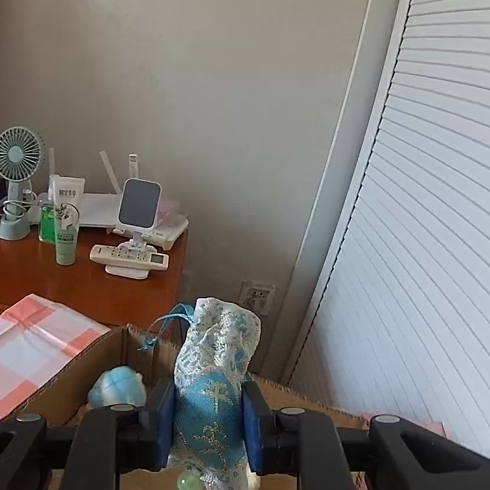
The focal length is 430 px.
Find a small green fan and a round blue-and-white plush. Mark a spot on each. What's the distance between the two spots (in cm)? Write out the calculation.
Small green fan: pixel (19, 146), depth ~ 70.2 cm
Round blue-and-white plush: pixel (122, 383), depth ~ 36.0 cm
Difference across the image ~ 43.9 cm
Depth difference = 70.2 - 36.0 = 34.2 cm
Distance = sqrt(difference across the image**2 + depth difference**2) = sqrt(43.9**2 + 34.2**2) = 55.6 cm
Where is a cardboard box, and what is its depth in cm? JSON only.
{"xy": [60, 399], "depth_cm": 34.7}
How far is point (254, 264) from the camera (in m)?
1.04
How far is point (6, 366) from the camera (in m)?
0.42
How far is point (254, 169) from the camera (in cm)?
91.0
